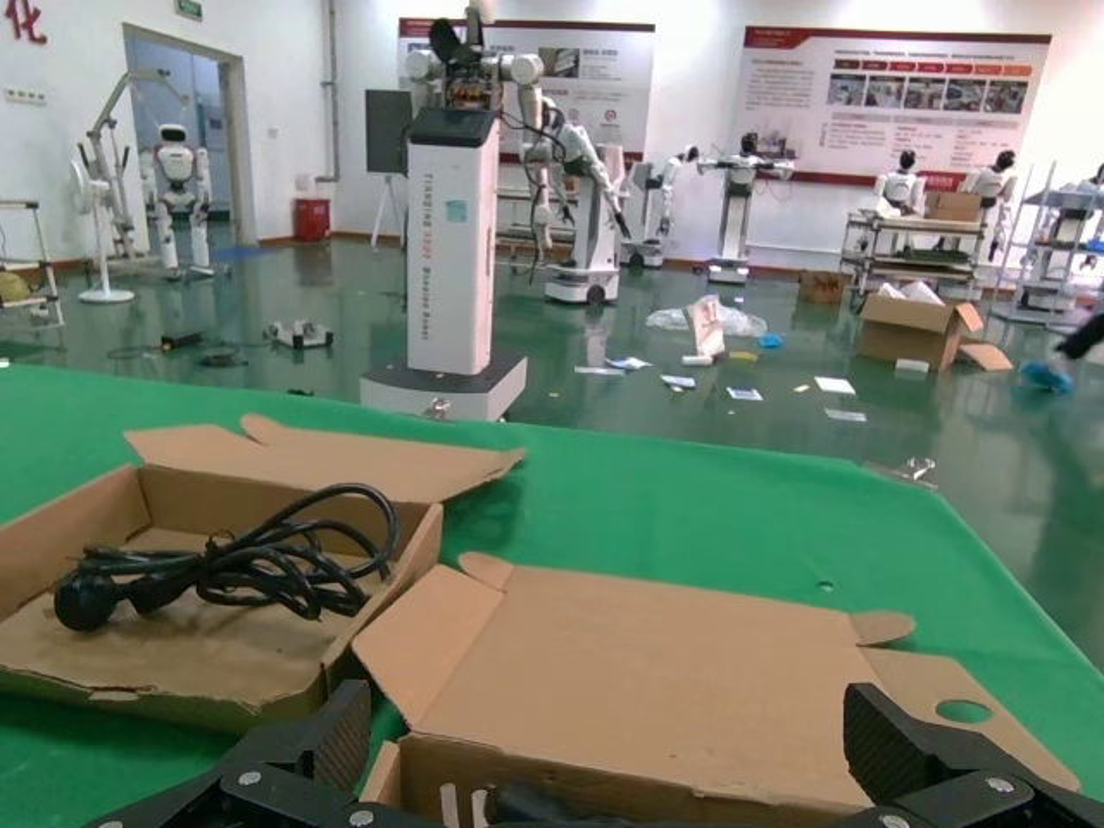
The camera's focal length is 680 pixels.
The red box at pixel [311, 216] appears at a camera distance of 263 in.
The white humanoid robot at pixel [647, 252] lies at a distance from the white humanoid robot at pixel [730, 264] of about 32 in.
